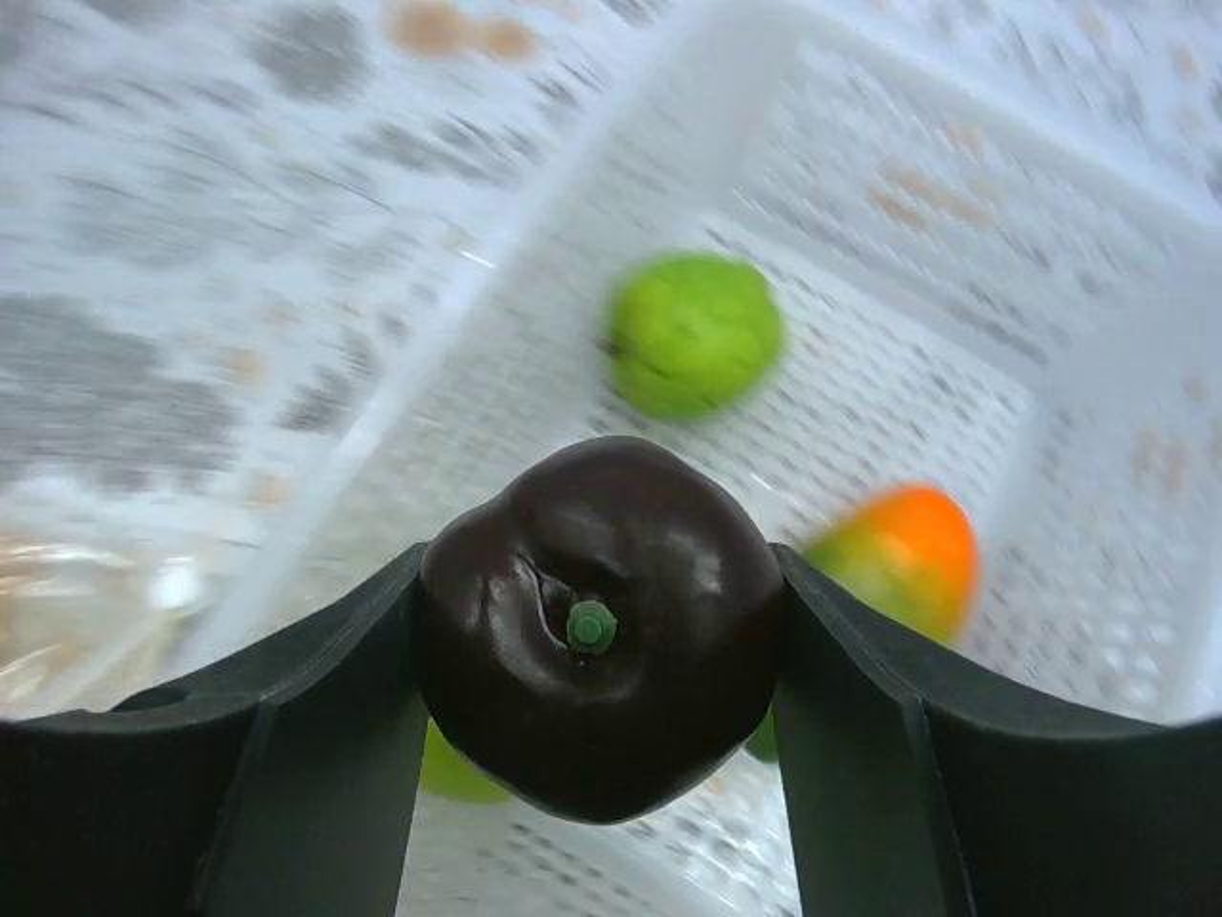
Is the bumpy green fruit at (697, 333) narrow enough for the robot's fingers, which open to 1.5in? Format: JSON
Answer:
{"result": false}
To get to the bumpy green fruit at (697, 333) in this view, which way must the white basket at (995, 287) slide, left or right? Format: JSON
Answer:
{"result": "left"}
